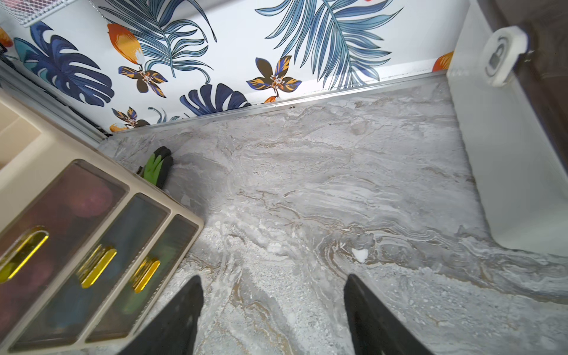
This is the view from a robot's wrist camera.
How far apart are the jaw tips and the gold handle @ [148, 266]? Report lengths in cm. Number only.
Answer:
30.1
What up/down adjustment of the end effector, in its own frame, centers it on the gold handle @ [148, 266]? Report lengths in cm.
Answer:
17.0 down
